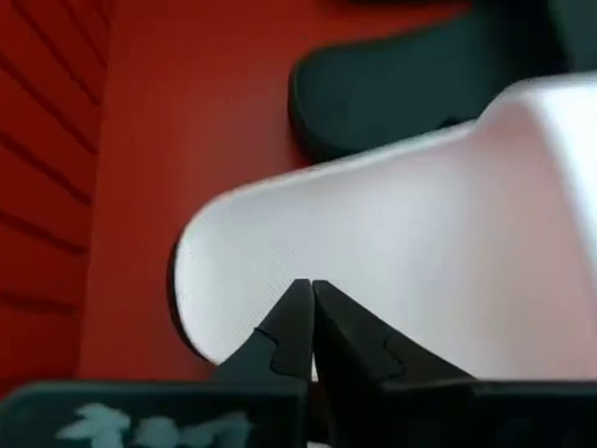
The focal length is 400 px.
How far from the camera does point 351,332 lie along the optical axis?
0.073 m

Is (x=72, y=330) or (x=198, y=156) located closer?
(x=72, y=330)

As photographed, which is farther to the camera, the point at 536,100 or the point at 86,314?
the point at 86,314

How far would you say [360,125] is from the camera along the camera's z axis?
21.5 cm

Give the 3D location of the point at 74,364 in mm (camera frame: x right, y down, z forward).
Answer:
(-113, 71, 192)

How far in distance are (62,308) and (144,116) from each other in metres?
0.122

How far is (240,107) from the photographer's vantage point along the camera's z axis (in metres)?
0.245

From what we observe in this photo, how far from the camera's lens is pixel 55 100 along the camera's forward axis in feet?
0.630

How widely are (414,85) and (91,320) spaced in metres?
0.216

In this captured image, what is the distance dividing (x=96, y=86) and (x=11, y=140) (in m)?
0.089

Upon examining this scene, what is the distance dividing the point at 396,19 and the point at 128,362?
26.6 cm

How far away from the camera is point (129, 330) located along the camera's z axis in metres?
0.201

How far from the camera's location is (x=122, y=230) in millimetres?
218

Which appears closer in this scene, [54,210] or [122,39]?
[54,210]

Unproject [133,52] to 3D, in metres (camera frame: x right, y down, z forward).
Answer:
(-0.109, -0.113, 0.255)

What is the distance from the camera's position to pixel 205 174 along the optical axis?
0.230 meters

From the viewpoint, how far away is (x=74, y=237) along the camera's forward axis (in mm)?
202
